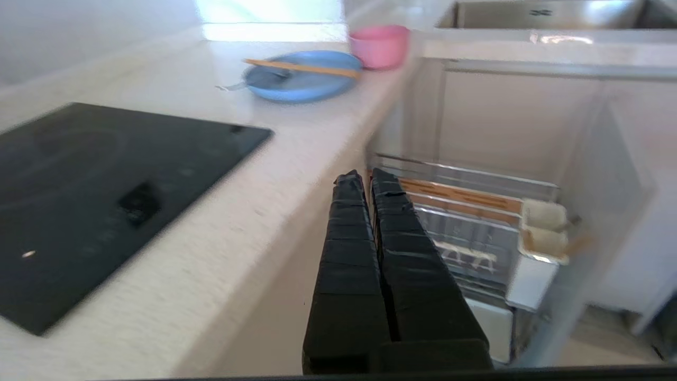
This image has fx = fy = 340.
Q: Say how far the surface at (311, 197) is from the surface at (43, 259).
A: 24.5 centimeters
Q: What's the range from the camera to the surface at (142, 45)?
A: 80.4 centimeters
Q: Looking at this photo, what's the depth of the surface at (229, 204)?
A: 34.4 centimeters
Q: In terms of depth, which comes first from the camera: the surface at (341, 157) or the surface at (502, 66)?
A: The surface at (341, 157)
Q: Distance of the surface at (455, 257) from the lens?
A: 77.5 centimeters
Q: How far does the surface at (311, 197) lie from the point of view of this shot?
A: 35.7 centimeters
Q: how far is the surface at (502, 66) from the surface at (142, 45) in real life
A: 82.4 centimeters
Q: How far into the scene is the surface at (43, 259), counting from the camera?
A: 30.0 centimeters
